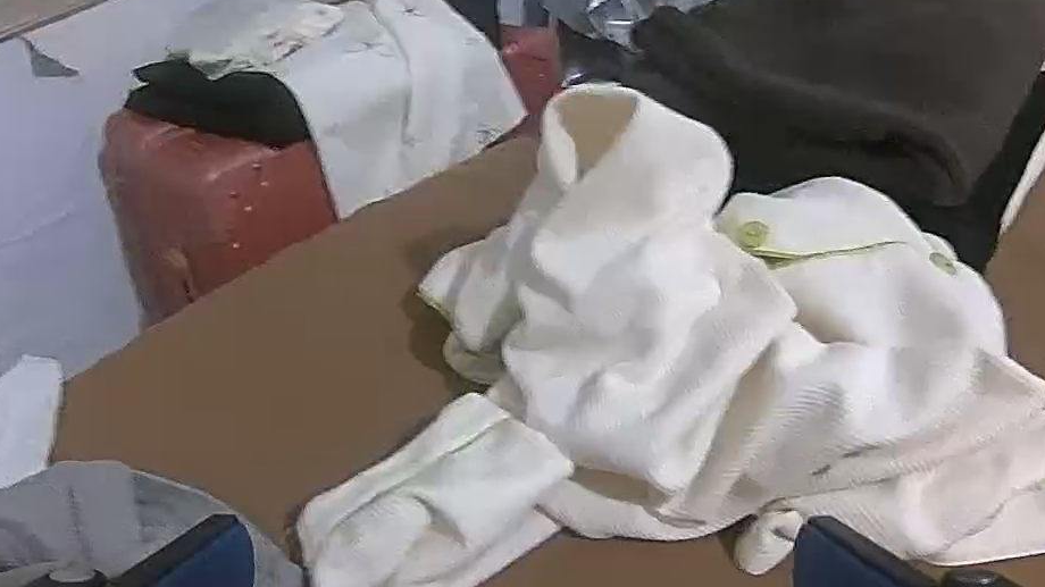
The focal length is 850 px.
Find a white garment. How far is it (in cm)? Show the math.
Position in the image: (784, 359)
Opposite edges: (650, 101), (701, 534)
Size in the image = sqrt((701 - 650)^2 + (534 - 101)^2) = 436 px
Physical size: about 20.3 cm
Distance = focal length * physical size / size in the image = 850 * 20.3 / 436 = 39.6 cm
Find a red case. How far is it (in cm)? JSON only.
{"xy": [203, 206], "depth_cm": 62.9}
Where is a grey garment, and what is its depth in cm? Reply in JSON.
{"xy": [21, 534], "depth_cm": 33.2}
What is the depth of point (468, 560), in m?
0.385
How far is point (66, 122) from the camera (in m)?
0.787
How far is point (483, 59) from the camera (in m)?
0.737
